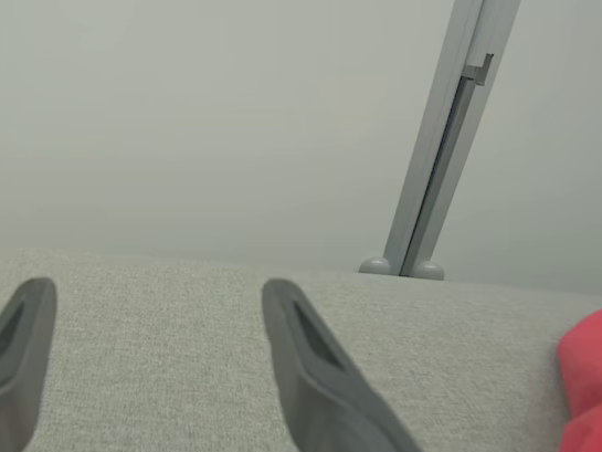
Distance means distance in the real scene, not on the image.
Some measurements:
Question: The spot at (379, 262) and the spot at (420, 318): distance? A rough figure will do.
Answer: 37 cm.

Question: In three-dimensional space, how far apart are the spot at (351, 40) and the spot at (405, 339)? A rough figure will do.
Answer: 39 cm.

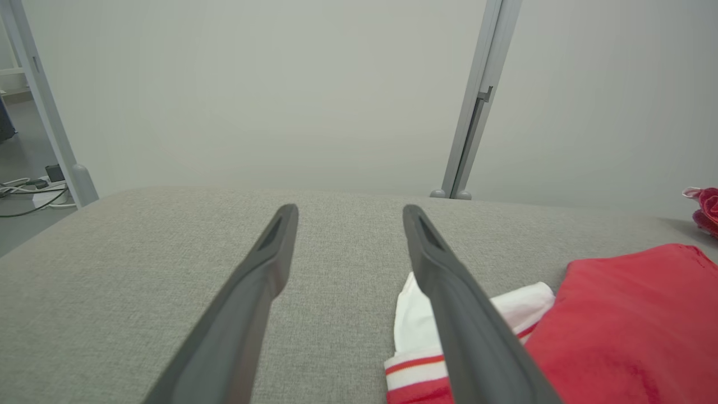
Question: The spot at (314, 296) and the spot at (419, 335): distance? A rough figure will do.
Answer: 9 cm.

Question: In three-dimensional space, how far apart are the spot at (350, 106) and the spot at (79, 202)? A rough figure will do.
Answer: 82 cm.

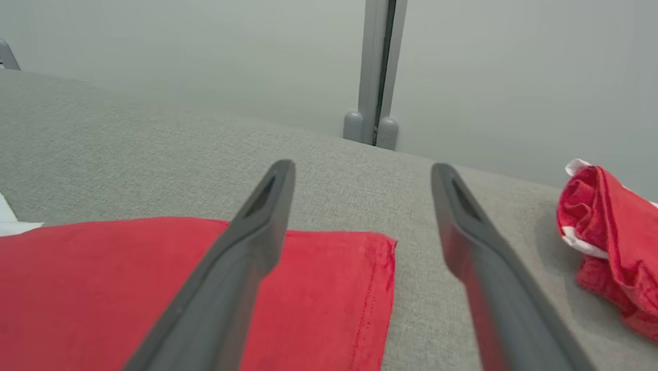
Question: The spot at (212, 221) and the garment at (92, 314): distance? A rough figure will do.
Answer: 9 cm.

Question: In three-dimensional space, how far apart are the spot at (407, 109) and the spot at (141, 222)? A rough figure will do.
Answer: 48 cm.

